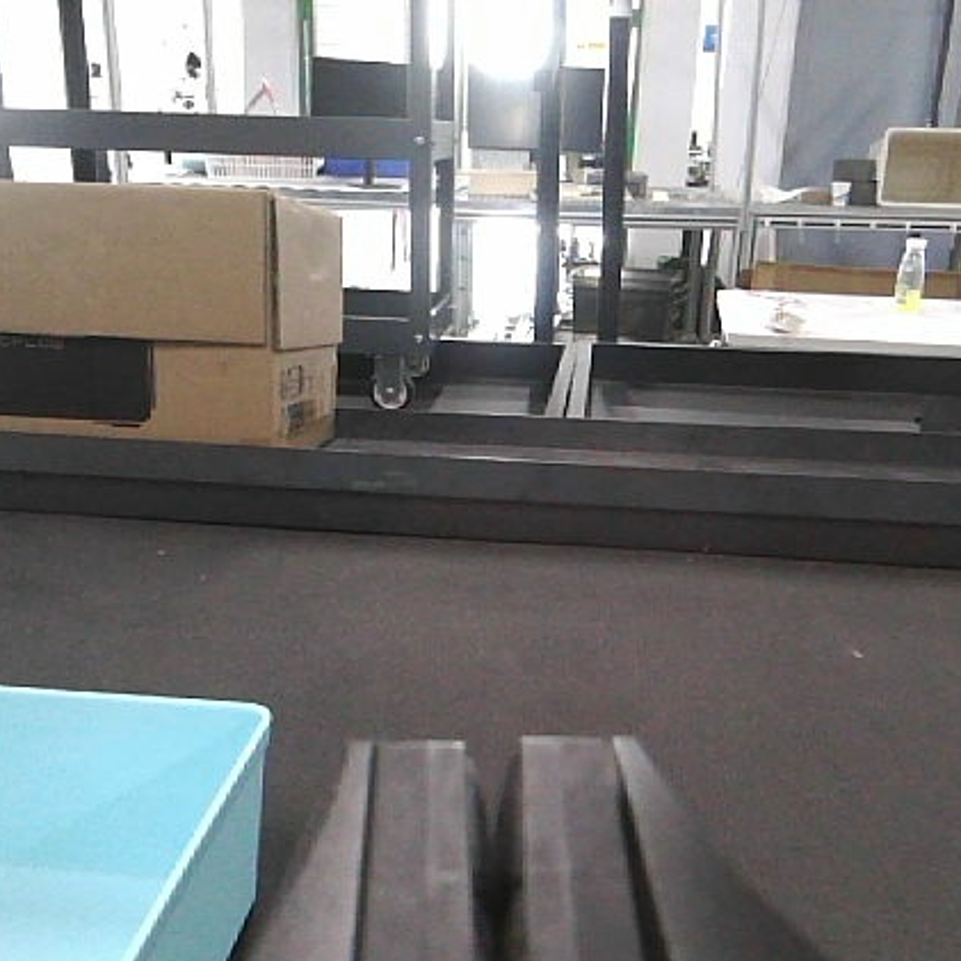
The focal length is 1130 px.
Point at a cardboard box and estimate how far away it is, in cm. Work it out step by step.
Position in the image: (174, 313)
Endpoints: (42, 430), (51, 186)
Size in pixels = √((51 - 42)² + (430 - 186)²) = 244 px
Real size ≈ 21.3 cm
Distance from the camera = focal length × real size / size in pixels = 1130 × 21.3 / 244 = 98.6 cm
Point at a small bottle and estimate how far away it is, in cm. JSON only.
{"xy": [914, 286], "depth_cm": 226.0}
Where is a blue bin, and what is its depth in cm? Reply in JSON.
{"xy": [7, 877], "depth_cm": 56.6}
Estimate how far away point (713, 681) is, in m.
0.765
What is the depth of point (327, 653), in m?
0.792
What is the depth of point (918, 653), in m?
0.806
